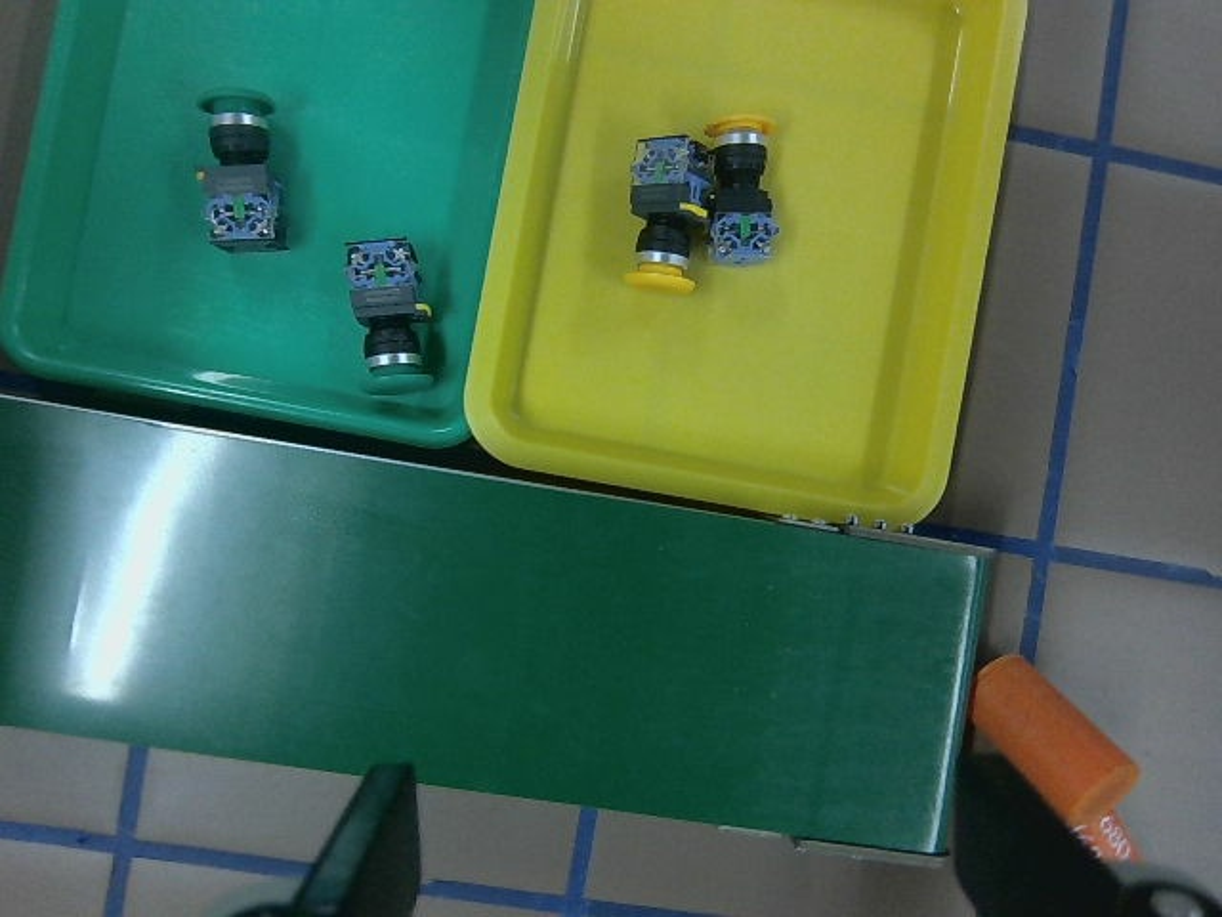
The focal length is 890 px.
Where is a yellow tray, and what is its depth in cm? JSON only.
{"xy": [795, 386], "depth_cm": 50.1}
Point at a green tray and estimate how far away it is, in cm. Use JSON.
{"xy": [392, 94], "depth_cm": 48.6}
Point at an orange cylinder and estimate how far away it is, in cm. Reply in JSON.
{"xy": [1058, 749], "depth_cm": 44.6}
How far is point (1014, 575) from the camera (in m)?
0.513
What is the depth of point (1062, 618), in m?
0.516
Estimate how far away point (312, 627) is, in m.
0.417
